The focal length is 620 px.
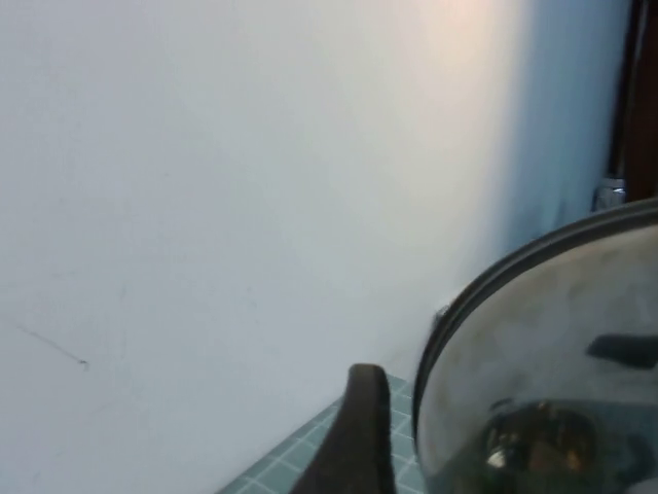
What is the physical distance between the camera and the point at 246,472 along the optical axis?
2.146 feet

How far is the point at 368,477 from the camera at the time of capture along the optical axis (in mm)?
76

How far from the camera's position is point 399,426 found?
0.845m

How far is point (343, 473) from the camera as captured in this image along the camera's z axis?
77mm

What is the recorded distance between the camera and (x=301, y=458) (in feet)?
2.278

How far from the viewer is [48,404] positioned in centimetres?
44.4
